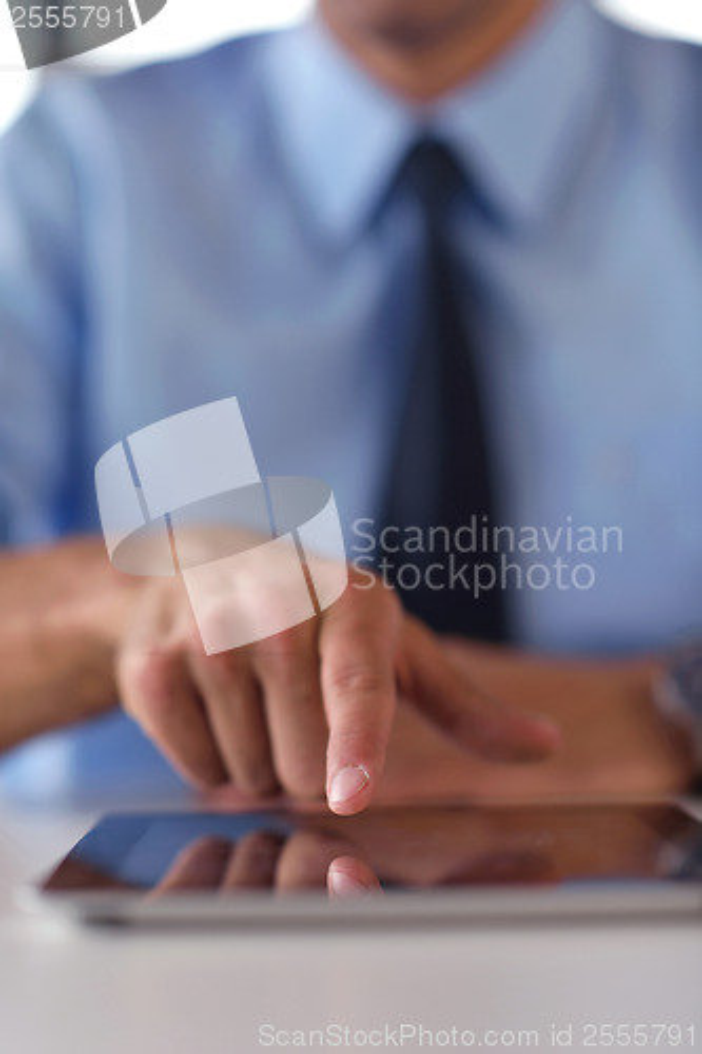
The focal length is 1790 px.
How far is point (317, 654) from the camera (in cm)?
88.1
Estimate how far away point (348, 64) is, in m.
1.13
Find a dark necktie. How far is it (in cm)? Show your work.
Pixel: (439, 426)
Endpoints: (431, 140), (456, 633)
Span in the image = sqrt((456 - 431)^2 + (633 - 140)^2) = 494 px
Real span ≈ 30.0 cm
Distance = focal length * real span / span in the image = 1790 * 30.0 / 494 = 108.7 cm
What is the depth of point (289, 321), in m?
1.10
